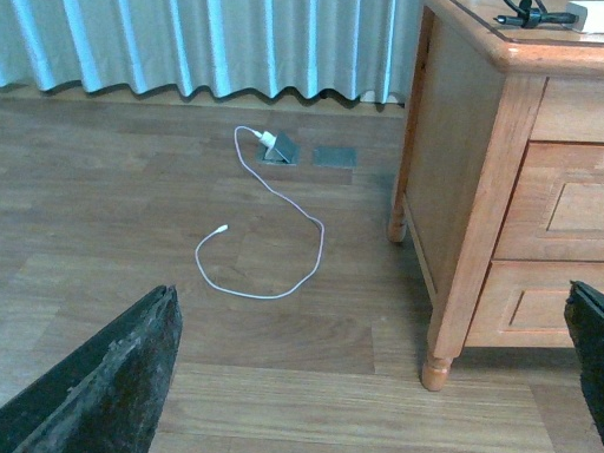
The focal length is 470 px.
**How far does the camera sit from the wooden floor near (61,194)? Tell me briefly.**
Roughly 113.6 cm.

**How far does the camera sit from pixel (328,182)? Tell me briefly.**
Roughly 118.4 cm.

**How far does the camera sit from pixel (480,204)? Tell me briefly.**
Roughly 47.8 cm.

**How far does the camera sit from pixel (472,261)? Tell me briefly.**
Roughly 52.5 cm.

